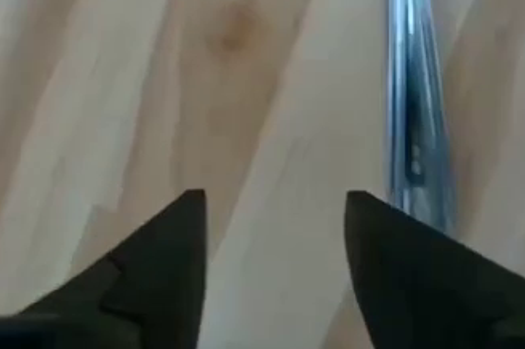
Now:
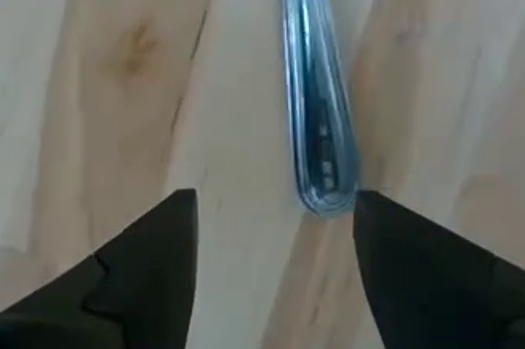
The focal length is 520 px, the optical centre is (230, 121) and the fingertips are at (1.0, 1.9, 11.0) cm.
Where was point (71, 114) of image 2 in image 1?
[169, 84]
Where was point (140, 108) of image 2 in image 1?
[236, 83]
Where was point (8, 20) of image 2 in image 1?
out of view
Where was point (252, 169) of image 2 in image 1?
[342, 150]
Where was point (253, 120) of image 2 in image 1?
[348, 105]
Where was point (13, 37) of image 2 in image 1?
[121, 10]
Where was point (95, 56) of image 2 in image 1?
[196, 30]
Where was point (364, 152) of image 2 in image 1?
[455, 153]
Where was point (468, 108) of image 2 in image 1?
out of view
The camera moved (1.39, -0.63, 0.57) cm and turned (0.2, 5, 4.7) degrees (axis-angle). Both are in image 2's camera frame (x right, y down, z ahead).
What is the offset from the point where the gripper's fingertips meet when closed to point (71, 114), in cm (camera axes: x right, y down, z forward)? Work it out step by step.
Same point in image 1: (169, 84)
Lens distortion: small
With the camera's turn undone = (169, 84) rotated by (-0.2, -5, -4.7) degrees = (120, 92)
Parallax in x = 120 - 71 = 49 px
Pixels from centre = 120 - 230 = -110 px
Depth = (focal length * move right - pixels from centre * move ahead) / parallax = (520 * 1.39 - (-110) * 0.57) / 49 = (722.8 - (-62.7)) / 49 = 785.5 / 49 = 16.0 cm
Right of the camera = (x - centre x) * depth / focal length = (71 - 230) * 16.0 / 520 = -4.9 cm
Down from the camera = (y - centre y) * depth / focal length = (114 - 121) * 16.0 / 520 = -0.2 cm
From the fingertips = (right, down, depth) - fingertips = (-4.9, -0.2, 16.0) - (1.0, 1.9, 11.0) = (-5.9, -2.1, 5.0) cm
Between the fingers? no
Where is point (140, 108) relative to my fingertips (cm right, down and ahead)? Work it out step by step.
Same point in image 1: (236, 83)
Lens distortion: small
With the camera's turn undone = (236, 83) rotated by (-0.2, -5, -4.7) degrees = (188, 86)
Parallax in x = 188 - 140 = 48 px
Pixels from centre = 188 - 230 = -42 px
Depth = (focal length * move right - pixels from centre * move ahead) / parallax = (520 * 1.39 - (-42) * 0.57) / 48 = (722.8 - (-23.94)) / 48 = 746.74 / 48 = 15.6 cm
Right of the camera = (x - centre x) * depth / focal length = (140 - 230) * 15.6 / 520 = -2.7 cm
Down from the camera = (y - centre y) * depth / focal length = (108 - 121) * 15.6 / 520 = -0.4 cm
From the fingertips = (right, down, depth) - fingertips = (-2.7, -0.4, 15.6) - (1.0, 1.9, 11.0) = (-3.7, -2.3, 4.6) cm
Between the fingers? no
